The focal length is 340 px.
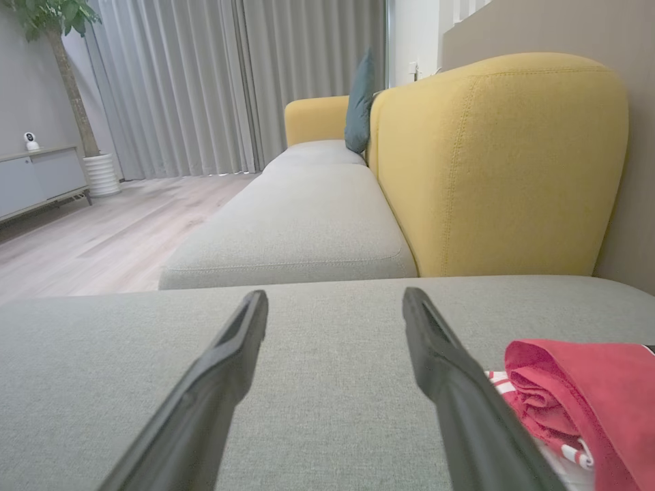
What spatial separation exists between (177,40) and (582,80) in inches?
154.68

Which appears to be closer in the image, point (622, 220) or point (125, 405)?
point (125, 405)

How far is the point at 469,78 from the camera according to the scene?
0.563 metres

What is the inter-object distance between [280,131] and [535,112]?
3511 mm

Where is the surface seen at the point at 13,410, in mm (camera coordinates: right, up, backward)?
(-310, -162, -309)

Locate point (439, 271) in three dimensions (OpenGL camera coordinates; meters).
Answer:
(0.219, -0.052, -0.655)

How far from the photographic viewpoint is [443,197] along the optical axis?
0.605 metres

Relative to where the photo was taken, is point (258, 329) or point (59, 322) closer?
point (258, 329)

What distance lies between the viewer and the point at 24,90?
274.9 centimetres

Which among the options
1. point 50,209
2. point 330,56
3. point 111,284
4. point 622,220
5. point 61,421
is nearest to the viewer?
point 61,421

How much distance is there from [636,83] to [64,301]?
1011mm

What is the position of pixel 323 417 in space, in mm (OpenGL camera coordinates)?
(-3, -146, -274)

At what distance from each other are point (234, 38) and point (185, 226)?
7.574 ft

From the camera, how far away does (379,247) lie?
725mm

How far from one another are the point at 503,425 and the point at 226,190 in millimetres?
3183

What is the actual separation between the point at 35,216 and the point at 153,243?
65.59 inches

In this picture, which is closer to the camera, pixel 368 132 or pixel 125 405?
pixel 125 405

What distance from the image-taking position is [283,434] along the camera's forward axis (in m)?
0.263

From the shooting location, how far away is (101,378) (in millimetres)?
340

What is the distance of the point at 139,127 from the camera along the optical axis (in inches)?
148.93

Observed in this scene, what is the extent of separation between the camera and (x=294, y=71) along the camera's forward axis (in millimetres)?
3563

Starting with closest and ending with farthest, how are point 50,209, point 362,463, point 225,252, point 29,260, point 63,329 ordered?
point 362,463
point 63,329
point 225,252
point 29,260
point 50,209

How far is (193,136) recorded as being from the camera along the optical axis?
3797 mm
